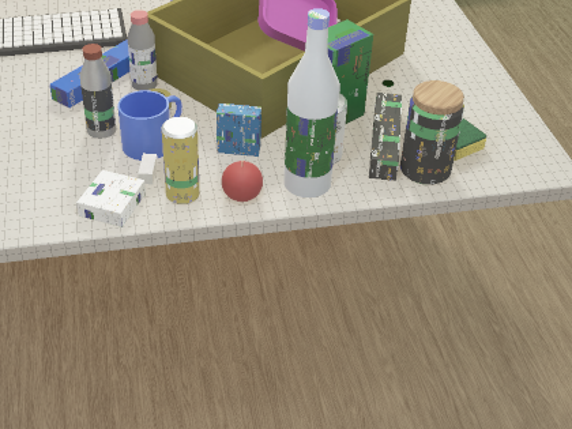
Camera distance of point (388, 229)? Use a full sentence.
The depth at point (388, 229) is 2.48 meters.
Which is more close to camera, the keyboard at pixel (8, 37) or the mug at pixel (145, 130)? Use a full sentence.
Comparing the keyboard at pixel (8, 37) with the mug at pixel (145, 130), the nearer to the camera is the mug.
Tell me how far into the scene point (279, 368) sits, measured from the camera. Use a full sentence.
The depth of point (279, 368) is 2.09 meters.
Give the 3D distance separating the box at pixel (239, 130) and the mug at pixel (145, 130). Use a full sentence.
Taking depth into account, the box at pixel (239, 130) and the mug at pixel (145, 130) are 0.15 meters apart.
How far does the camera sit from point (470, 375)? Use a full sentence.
The estimated depth of point (470, 375) from the camera is 2.10 meters.
